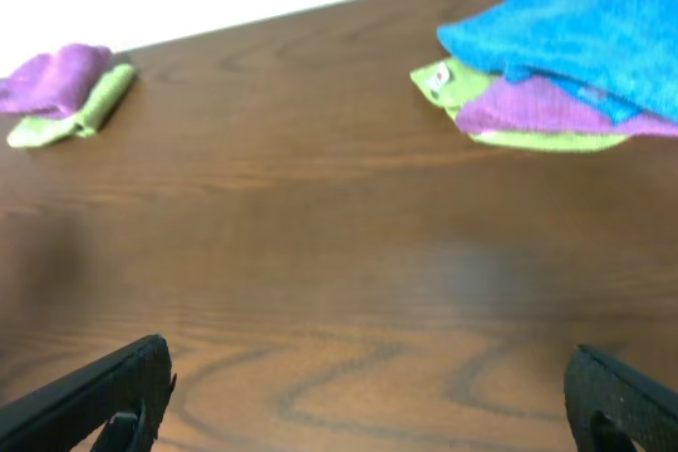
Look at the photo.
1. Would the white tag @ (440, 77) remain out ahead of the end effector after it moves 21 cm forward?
yes
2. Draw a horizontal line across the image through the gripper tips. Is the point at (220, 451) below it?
yes
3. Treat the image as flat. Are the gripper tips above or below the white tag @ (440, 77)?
below
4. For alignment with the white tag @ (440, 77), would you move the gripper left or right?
right
